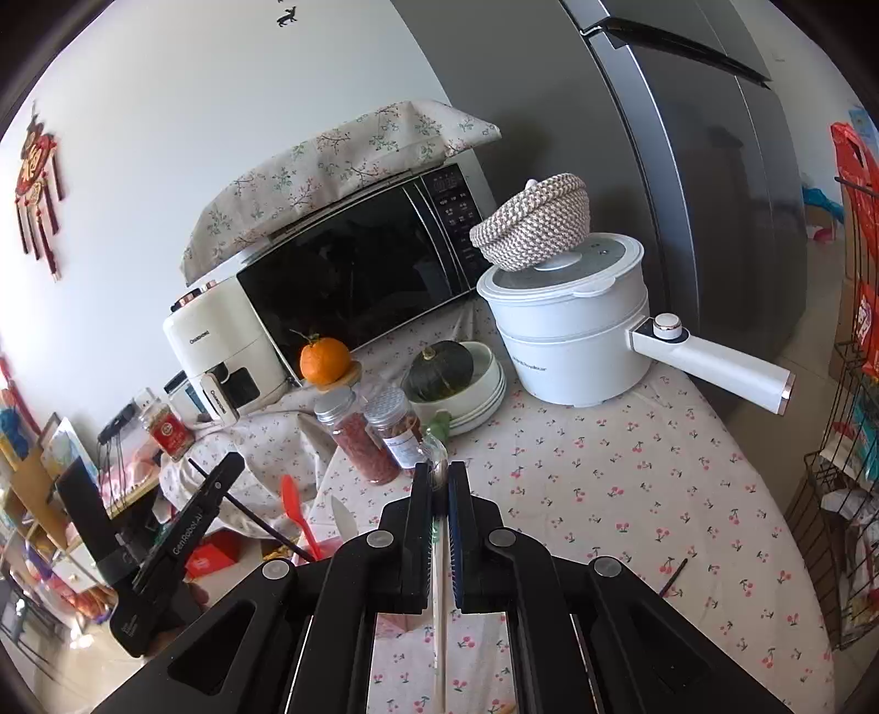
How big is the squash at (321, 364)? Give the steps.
Physical size ≈ 7.8 cm
Edges: (312, 383), (335, 338)
Size in pixels = √((335 − 312)² + (383 − 338)²) = 51 px
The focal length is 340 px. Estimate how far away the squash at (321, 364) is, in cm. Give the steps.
Depth = focal length × physical size / size in pixels = 340 × 7.8 / 51 = 52.0 cm
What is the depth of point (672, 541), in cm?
24.0
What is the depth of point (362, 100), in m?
0.643
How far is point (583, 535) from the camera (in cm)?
29.6
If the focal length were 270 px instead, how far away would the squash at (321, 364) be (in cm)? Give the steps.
Depth = focal length × physical size / size in pixels = 270 × 7.8 / 51 = 41.3 cm
